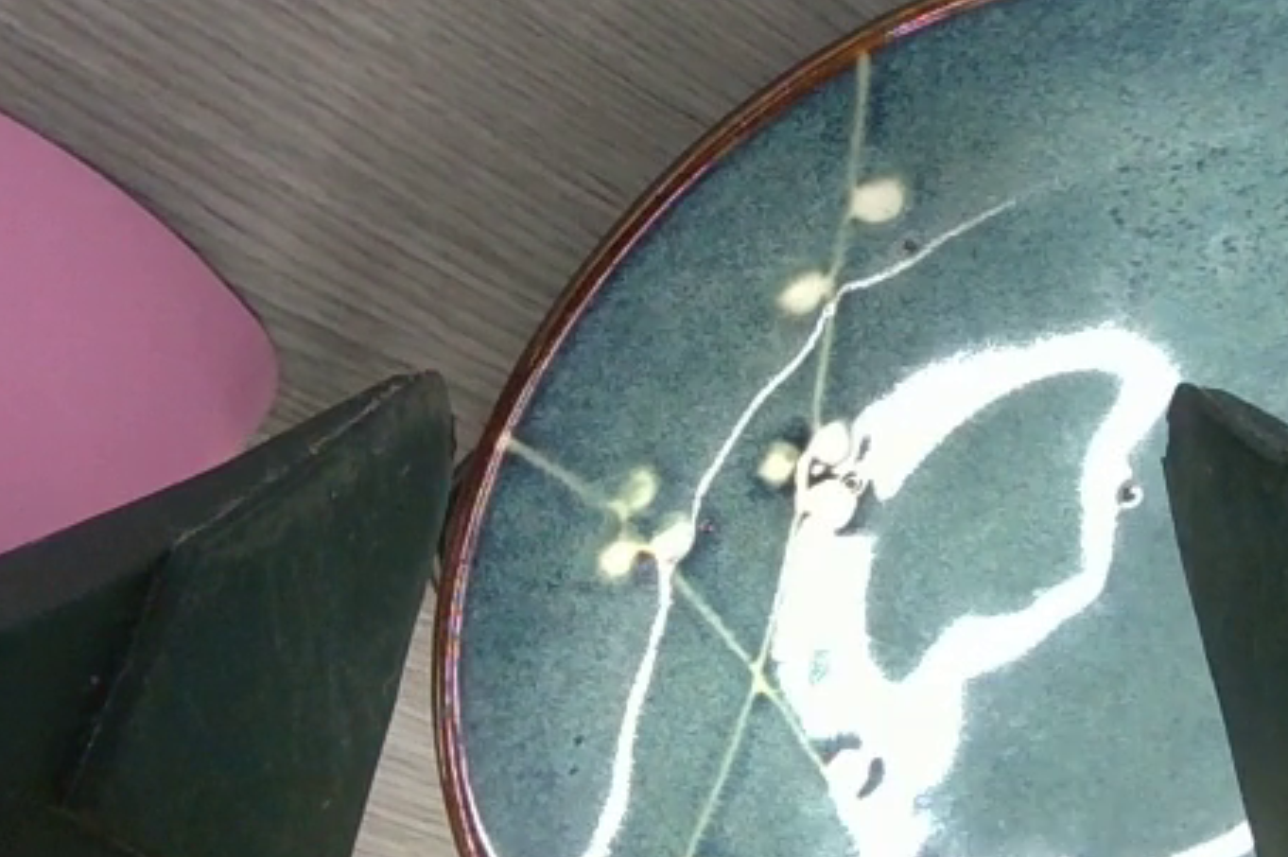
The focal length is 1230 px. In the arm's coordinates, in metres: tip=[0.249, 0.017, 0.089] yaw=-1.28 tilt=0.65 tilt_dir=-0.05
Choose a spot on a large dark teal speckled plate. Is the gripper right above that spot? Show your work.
Large dark teal speckled plate: at (1221, 166)
Spot straight below the gripper: (758, 341)
Offset right in the picture ≈ 0.069 m
Offset up in the picture ≈ 0.022 m
Picture right, in the arm's axes = (cos(yaw), sin(yaw)) = (cos(-1.28), sin(-1.28)) = (0.287, -0.958)
Picture up, in the arm's axes = (-sin(yaw), cos(yaw)) = (0.958, 0.287)
Move = offset right · picture right + offset up · picture up = 0.069 · (0.287, -0.958) + 0.022 · (0.958, 0.287) = (0.041, -0.060) m
Goal = tip + move = (0.249, 0.017) + (0.041, -0.060) = (0.290, -0.043) m
Distance to move = √(0.041² + (-0.060)²) = 0.073 m
Lined up (within 0.02 m)? 0.073 ≥ 0.02, so no
